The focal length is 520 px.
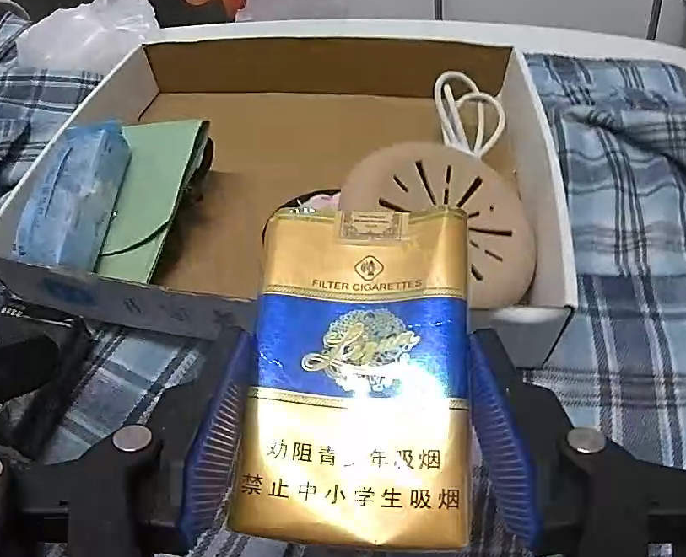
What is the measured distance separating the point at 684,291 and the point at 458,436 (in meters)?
0.159

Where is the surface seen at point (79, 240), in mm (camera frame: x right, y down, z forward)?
(-113, -13, 202)

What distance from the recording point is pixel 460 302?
121mm

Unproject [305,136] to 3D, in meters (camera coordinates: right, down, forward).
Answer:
(-0.021, -0.079, 0.281)

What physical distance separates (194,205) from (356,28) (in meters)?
0.239

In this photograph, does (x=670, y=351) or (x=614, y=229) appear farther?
(x=614, y=229)

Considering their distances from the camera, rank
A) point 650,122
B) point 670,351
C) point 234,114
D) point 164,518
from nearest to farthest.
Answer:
point 164,518 < point 670,351 < point 650,122 < point 234,114

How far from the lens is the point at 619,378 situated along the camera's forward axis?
177 mm

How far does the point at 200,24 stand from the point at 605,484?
3.879ft

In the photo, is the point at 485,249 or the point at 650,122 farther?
the point at 650,122

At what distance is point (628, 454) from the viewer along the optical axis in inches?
2.91

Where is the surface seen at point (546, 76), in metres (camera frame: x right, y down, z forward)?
(0.141, -0.137, 0.319)

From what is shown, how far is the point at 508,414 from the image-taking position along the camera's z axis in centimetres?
9.0

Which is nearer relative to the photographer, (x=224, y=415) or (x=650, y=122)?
(x=224, y=415)

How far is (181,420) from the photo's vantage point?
0.088m

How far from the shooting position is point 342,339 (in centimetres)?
12.0

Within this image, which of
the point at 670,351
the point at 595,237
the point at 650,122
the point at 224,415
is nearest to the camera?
the point at 224,415

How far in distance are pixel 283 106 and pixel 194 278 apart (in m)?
0.133

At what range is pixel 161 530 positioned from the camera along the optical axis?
6.9cm

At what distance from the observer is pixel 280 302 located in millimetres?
127

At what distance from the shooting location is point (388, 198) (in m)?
0.190

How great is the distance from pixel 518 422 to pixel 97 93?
27.6 cm

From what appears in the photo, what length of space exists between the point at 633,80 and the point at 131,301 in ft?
1.143
